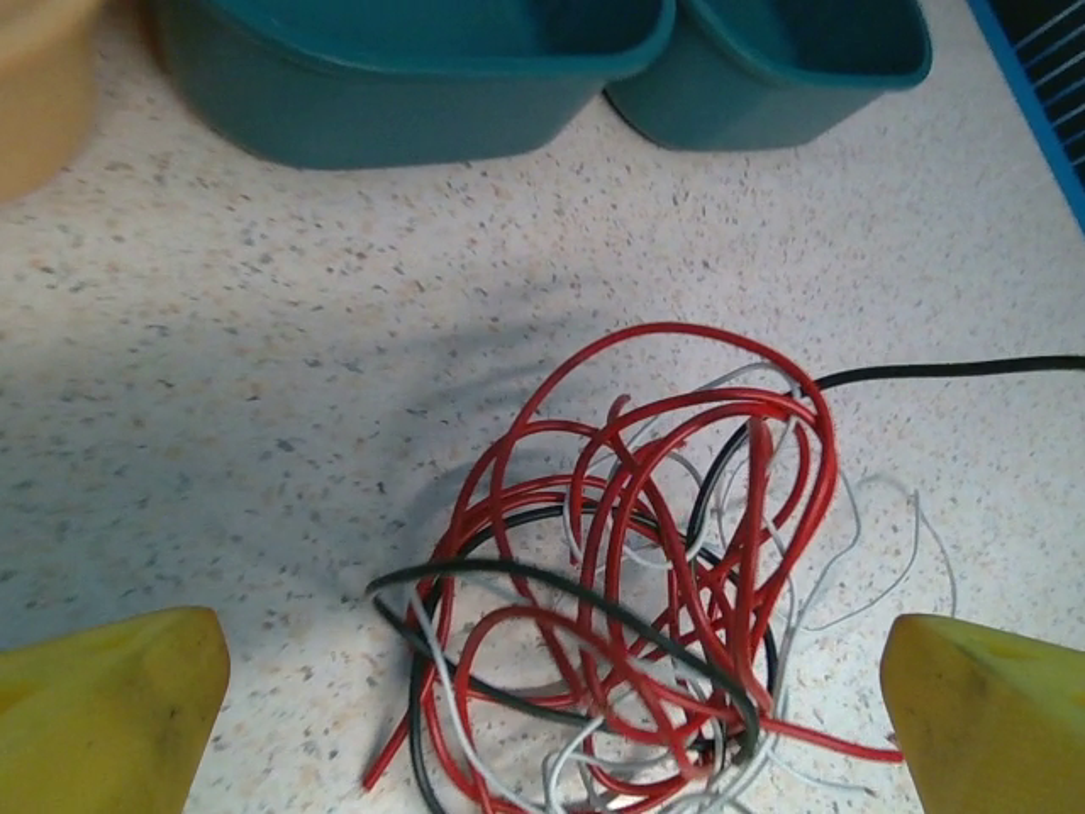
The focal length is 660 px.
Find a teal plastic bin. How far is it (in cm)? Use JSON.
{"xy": [317, 83], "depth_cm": 16.3}
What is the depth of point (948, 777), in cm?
7.9
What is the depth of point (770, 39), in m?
0.354
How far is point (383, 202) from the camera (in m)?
0.222
